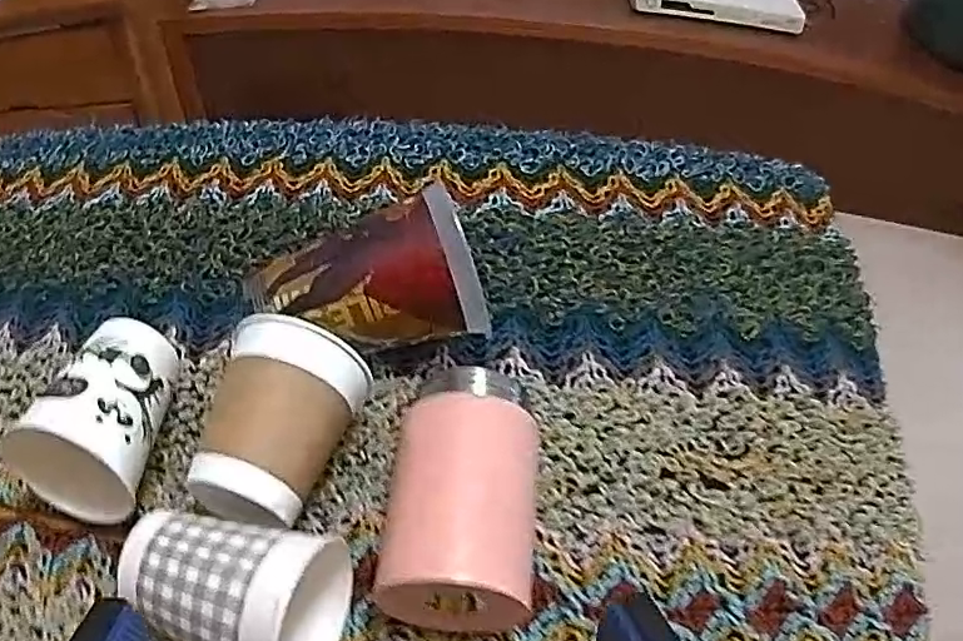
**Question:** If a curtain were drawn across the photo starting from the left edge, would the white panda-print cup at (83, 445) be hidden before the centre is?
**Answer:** yes

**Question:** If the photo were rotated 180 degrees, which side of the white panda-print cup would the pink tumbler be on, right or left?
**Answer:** left

